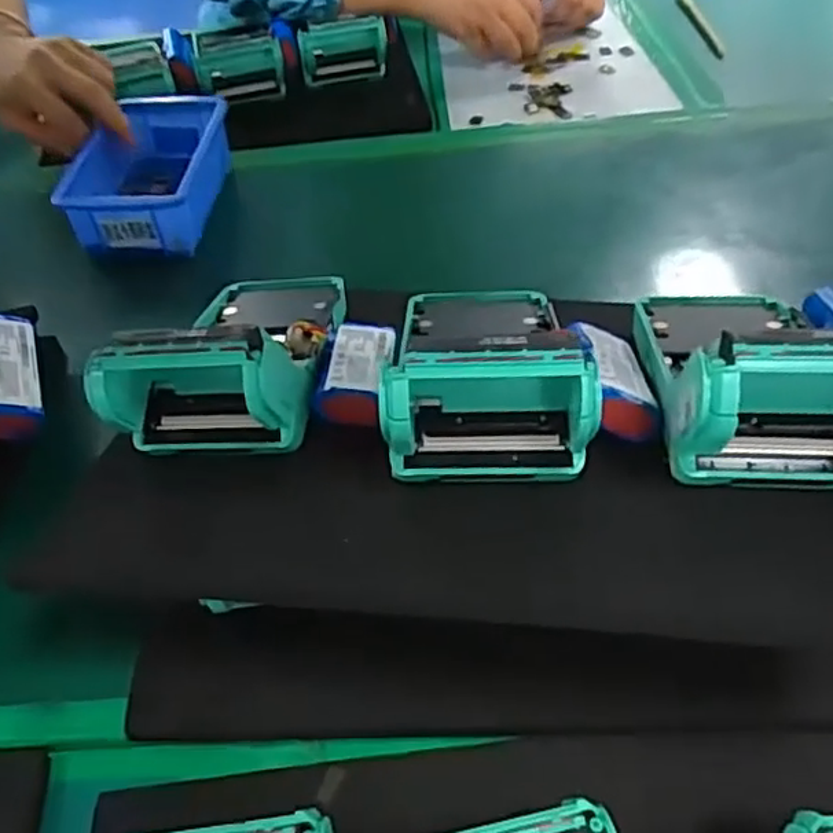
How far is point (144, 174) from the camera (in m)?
0.580
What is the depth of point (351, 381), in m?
0.367
